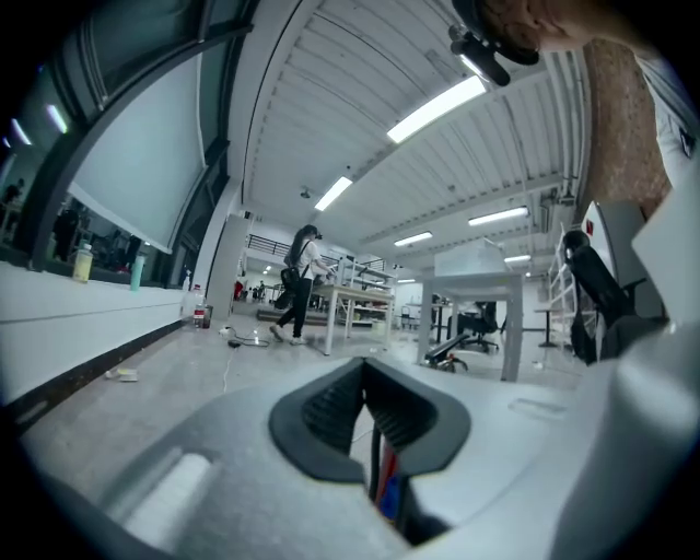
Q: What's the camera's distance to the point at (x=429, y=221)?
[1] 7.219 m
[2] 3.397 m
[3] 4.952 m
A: 2
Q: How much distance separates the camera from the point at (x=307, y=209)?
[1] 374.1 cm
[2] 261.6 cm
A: 1
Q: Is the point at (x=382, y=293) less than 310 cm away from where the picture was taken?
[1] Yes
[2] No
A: 1
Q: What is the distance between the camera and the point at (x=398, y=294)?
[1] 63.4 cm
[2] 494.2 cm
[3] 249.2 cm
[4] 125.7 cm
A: 2
